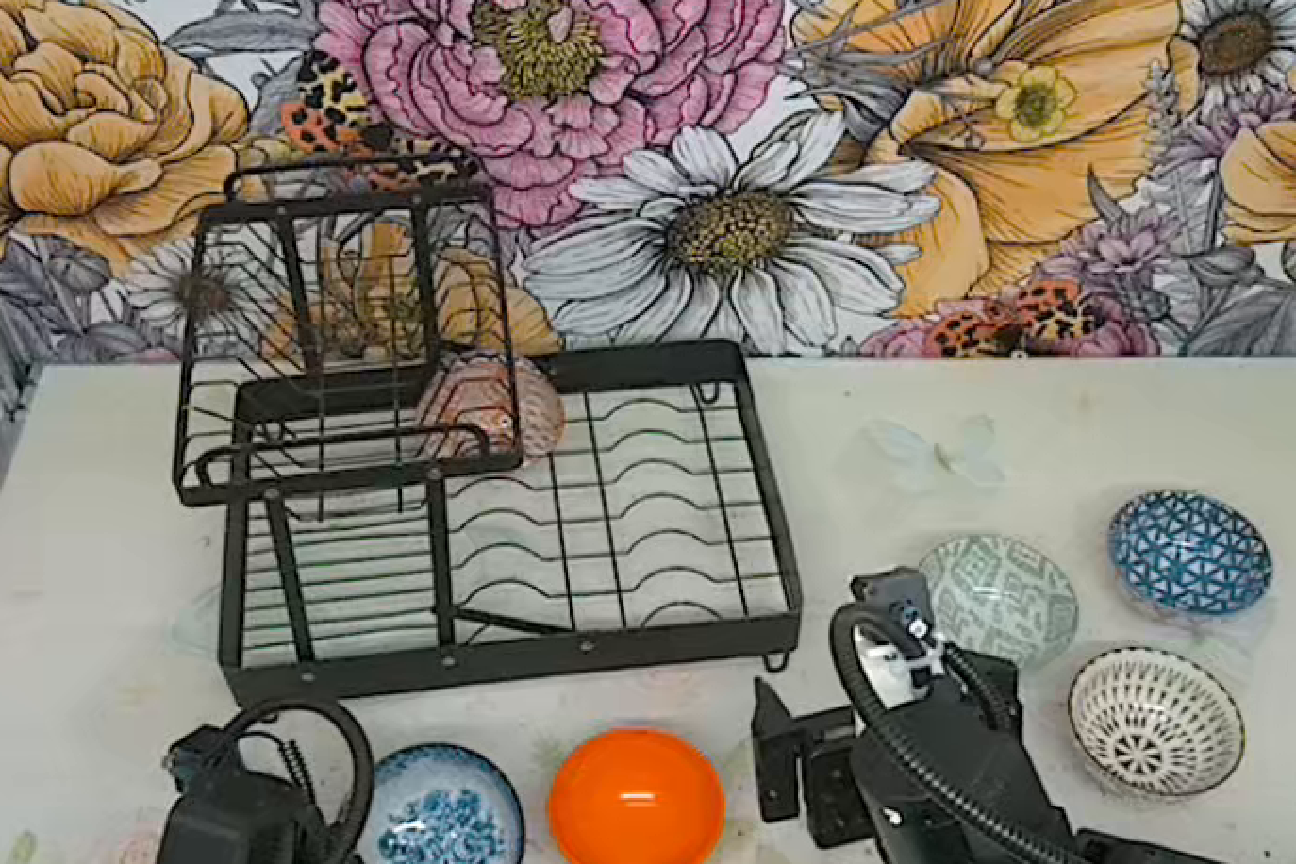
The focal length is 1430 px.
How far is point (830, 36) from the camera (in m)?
1.043
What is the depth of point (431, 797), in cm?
89.8
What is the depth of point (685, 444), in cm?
115.6
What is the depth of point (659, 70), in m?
1.054
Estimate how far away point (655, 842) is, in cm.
91.3
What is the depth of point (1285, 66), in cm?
105.7
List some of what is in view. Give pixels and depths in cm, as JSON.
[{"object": "dark blue patterned bowl", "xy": [1191, 555], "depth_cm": 109.0}]
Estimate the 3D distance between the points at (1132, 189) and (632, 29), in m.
0.424
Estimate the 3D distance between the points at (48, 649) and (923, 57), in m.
0.777
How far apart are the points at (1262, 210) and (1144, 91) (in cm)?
17.1
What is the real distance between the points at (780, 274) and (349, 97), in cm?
37.8
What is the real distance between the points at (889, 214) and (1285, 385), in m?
0.397
